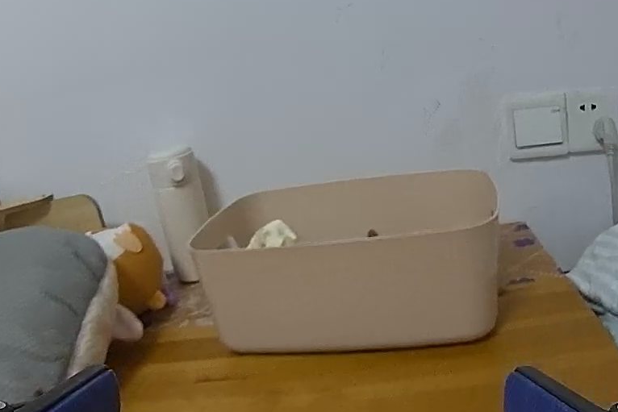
Q1. Would the robot find the beige plastic container located at column 419, row 283 narrow enough for its fingers, which open to 60cm?
(a) Yes (b) No
A1. (a) Yes

Q2. Please say which way the beige plastic container located at column 419, row 283 must be moved horizontally for it to be centred in this photo.
(a) right (b) left
A2. (b) left

